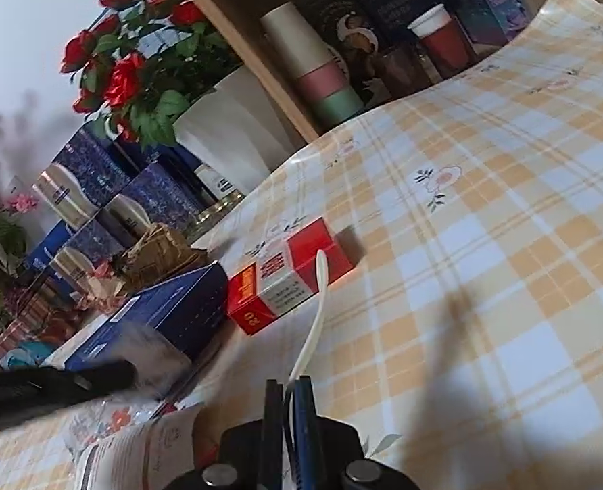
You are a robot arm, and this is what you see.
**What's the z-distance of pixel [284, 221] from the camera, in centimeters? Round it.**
44

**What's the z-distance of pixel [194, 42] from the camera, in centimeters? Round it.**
51

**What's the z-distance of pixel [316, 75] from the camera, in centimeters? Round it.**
55

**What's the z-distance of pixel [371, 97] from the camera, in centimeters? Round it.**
61

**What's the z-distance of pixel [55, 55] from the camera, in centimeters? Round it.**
83

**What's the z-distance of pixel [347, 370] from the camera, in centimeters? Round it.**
20

